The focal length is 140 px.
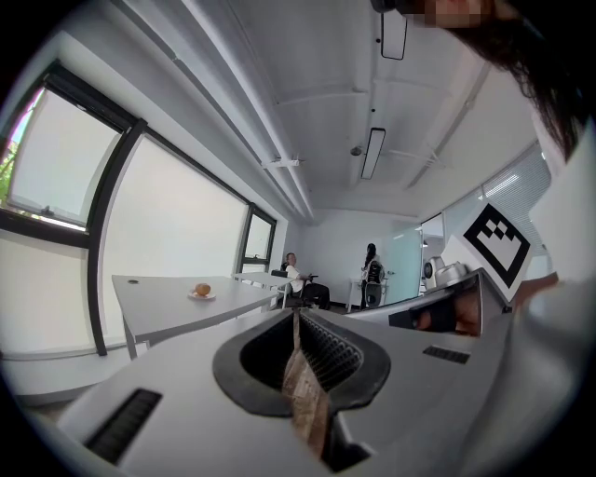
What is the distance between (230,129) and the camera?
3.178ft

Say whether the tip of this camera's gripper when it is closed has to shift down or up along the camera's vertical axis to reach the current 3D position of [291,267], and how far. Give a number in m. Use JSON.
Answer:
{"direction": "down", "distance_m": 0.487}

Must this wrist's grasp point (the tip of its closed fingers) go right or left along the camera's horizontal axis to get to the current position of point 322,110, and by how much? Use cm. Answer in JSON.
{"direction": "right", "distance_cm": 39.2}

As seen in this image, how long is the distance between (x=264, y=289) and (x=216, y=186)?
1.247 meters

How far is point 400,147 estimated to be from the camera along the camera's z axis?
2032mm

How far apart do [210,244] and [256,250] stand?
0.953 m

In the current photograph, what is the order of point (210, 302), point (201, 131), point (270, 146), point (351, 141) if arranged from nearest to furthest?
point (210, 302) → point (201, 131) → point (270, 146) → point (351, 141)

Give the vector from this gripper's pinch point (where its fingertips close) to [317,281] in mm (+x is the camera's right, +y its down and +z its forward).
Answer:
(479, 997, 3134)

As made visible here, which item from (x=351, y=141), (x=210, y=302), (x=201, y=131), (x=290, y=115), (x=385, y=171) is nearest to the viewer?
(x=210, y=302)

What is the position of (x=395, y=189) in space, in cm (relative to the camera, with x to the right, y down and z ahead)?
(265.0, -130.0, 321.7)

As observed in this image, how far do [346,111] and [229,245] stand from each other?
2594 mm

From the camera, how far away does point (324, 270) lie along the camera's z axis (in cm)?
325.7

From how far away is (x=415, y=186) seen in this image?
2.909 m

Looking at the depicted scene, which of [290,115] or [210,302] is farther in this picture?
[290,115]

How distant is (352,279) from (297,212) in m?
1.927

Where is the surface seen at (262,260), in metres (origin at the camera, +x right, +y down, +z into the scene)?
(-0.619, 0.405, 2.463)

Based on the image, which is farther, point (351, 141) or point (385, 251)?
point (385, 251)

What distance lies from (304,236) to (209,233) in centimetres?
241.5

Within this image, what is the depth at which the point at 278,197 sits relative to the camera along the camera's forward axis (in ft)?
7.435

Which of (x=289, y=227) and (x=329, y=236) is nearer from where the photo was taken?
(x=289, y=227)

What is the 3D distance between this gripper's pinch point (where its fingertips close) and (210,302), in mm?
659

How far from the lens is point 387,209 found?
10.454 feet

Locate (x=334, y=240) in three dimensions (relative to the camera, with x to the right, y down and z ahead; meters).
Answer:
(0.925, 0.072, 3.337)

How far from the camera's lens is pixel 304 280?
2.359m

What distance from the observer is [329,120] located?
186.7cm

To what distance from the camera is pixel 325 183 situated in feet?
12.234

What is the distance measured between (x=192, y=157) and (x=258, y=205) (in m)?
1.169
